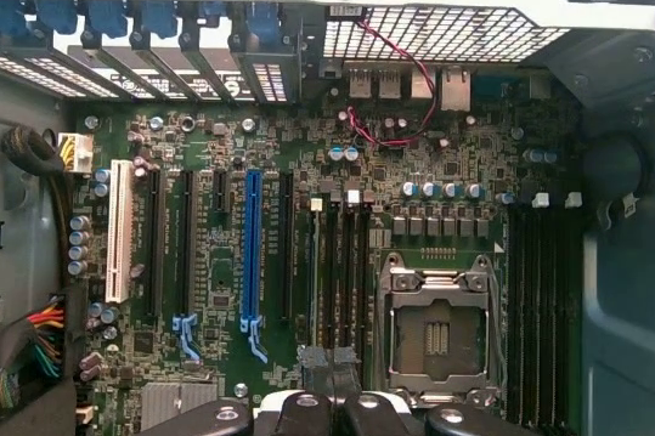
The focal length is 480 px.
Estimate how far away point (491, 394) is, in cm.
29.4
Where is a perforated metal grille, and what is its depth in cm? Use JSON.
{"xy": [436, 34], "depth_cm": 22.9}
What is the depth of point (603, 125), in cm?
28.2
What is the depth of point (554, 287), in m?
0.301
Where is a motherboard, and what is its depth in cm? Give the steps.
Pixel: (246, 237)
Opposite edges: (69, 271), (578, 245)
Size in the image = sqrt((578 - 69)^2 + (271 - 245)^2) = 510 px
Physical size: about 32.0 cm
Depth = focal length * physical size / size in the image = 480 * 32.0 / 510 = 30.1 cm
